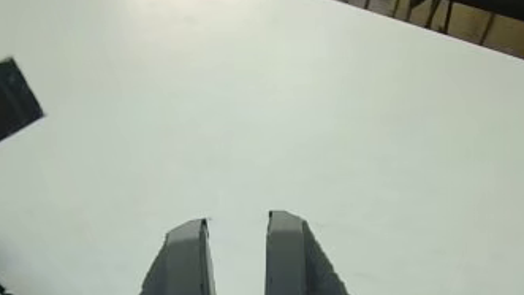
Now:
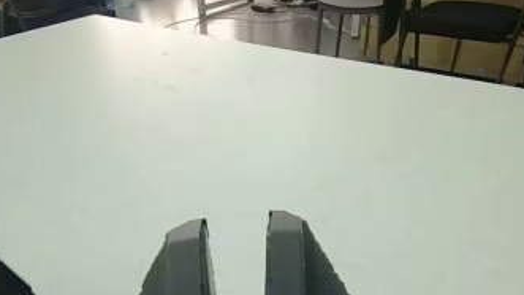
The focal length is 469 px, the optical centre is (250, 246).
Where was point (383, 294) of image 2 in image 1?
[383, 263]
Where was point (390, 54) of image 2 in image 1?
[420, 19]
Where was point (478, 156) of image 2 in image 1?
[501, 134]
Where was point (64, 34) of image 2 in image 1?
out of view
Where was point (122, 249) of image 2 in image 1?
[119, 182]
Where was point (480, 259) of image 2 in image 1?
[487, 240]
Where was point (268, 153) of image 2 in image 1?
[283, 101]
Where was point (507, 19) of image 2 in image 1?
out of view
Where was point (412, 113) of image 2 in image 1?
[438, 80]
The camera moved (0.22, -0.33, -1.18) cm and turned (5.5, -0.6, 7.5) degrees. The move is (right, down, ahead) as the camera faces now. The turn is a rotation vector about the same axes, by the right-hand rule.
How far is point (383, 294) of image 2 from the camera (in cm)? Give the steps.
Same point in image 1: (383, 263)
Lens distortion: small
Corrected for the turn = (383, 263) rotated by (-5.5, 0.6, -7.5) degrees = (393, 290)
Parallax in x = 393 - 383 = 10 px
Pixels from centre = 393 - 250 = 143 px
Depth = (focal length · move right - pixels from centre · move ahead) / parallax = (469 · 0.22 - 143 · (-1.18)) / 10 = (103.18 - (-168.74)) / 10 = 271.92 / 10 = 27.2 cm
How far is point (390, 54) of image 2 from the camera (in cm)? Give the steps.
Same point in image 1: (420, 19)
Lens distortion: small
Corrected for the turn = (420, 19) rotated by (-5.5, 0.6, -7.5) degrees = (391, 52)
Parallax in y = 52 - 54 = -2 px, too small to triangulate
Depth ≈ 240.4 cm
